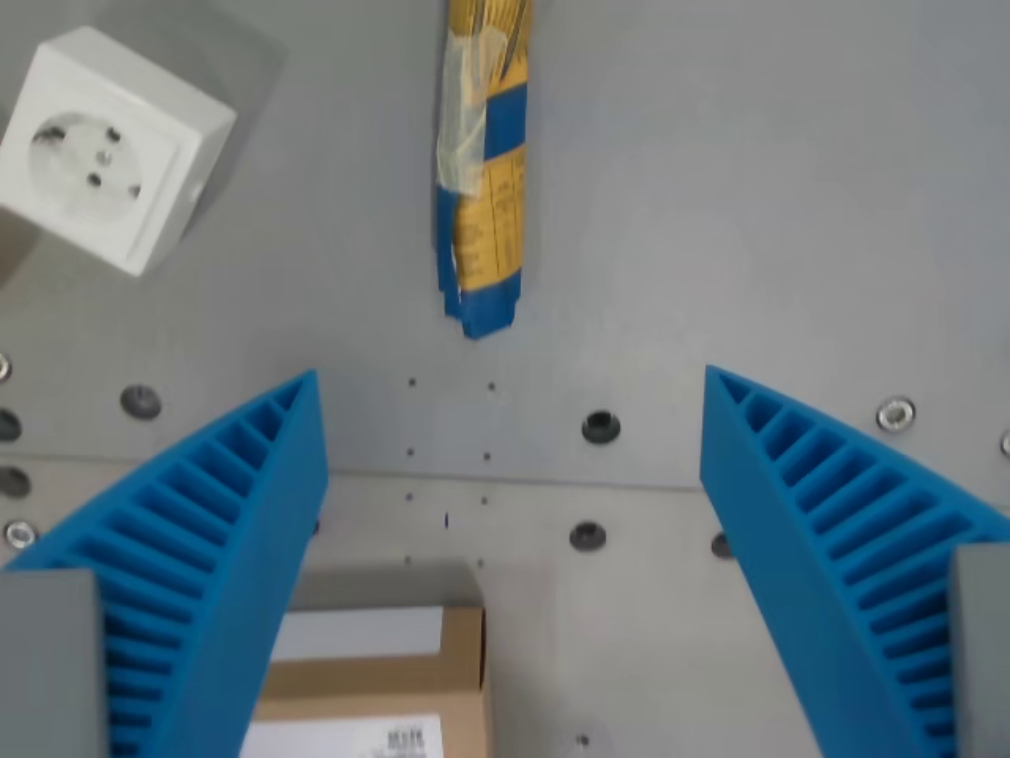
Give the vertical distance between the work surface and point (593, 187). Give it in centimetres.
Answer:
about 0 cm
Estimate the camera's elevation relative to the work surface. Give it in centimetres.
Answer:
about 39 cm
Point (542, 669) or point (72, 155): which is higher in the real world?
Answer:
point (72, 155)
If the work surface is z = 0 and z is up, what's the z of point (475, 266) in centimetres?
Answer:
about 3 cm
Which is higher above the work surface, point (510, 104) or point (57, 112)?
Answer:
point (57, 112)
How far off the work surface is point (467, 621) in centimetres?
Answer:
about 2 cm
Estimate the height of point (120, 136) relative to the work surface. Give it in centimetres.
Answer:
about 4 cm
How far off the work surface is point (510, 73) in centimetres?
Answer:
about 2 cm
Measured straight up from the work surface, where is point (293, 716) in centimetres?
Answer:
about 7 cm
